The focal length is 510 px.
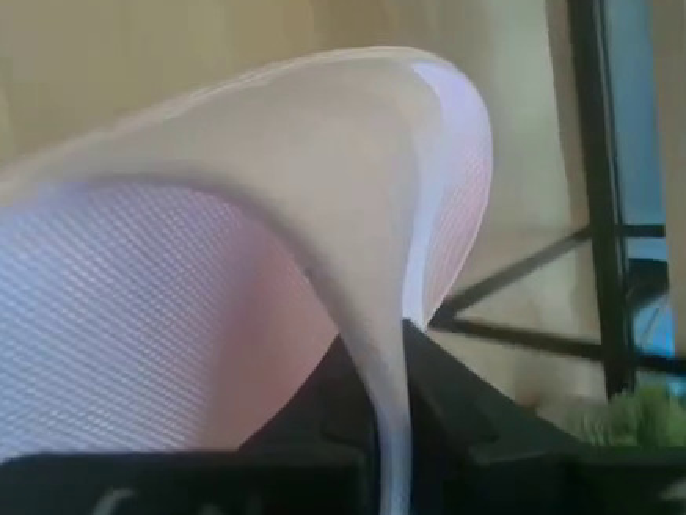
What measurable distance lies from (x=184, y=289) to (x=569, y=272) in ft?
1.187

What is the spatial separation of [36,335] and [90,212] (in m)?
0.029

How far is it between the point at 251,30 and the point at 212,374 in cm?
16.7

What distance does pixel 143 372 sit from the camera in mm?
126

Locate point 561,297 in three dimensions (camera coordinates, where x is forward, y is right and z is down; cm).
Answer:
(41.0, 17.4, 3.2)

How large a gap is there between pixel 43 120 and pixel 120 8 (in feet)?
0.178

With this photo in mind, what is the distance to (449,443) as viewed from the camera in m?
0.061

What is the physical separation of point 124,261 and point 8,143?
0.107 m

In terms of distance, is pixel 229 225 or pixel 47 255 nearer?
pixel 47 255

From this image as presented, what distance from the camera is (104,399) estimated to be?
0.395 feet

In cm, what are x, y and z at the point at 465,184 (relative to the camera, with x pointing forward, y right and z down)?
(17.8, 4.2, -2.5)

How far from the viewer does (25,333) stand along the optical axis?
0.106m

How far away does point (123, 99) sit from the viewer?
0.204 meters

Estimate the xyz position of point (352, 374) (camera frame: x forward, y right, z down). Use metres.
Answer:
(0.077, 0.001, 0.018)

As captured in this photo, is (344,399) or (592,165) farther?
(592,165)

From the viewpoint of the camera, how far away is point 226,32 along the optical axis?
0.228m

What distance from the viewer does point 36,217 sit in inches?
3.97

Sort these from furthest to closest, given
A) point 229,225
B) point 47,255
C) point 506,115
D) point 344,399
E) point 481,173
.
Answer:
point 506,115, point 481,173, point 229,225, point 47,255, point 344,399

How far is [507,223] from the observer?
0.359 metres

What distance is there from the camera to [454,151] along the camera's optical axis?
170 millimetres

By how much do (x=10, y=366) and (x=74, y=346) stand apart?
13 mm

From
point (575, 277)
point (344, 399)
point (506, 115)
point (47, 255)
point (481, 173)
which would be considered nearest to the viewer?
point (344, 399)

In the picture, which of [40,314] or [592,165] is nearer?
[40,314]
